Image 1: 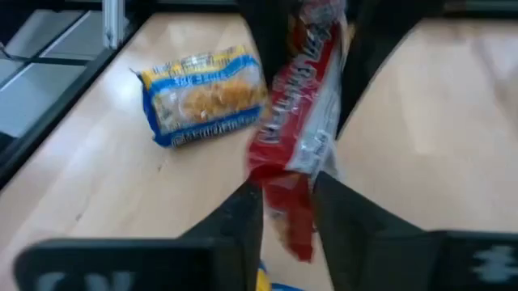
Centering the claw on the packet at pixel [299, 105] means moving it 0.007 m to the right and 0.032 m up.
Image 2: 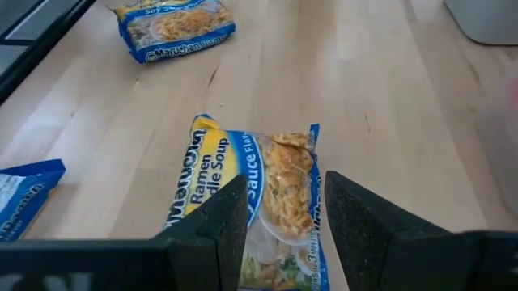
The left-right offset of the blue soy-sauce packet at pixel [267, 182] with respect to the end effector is 0.004 m to the left.
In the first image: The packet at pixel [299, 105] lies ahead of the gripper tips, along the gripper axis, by 0.012 m.
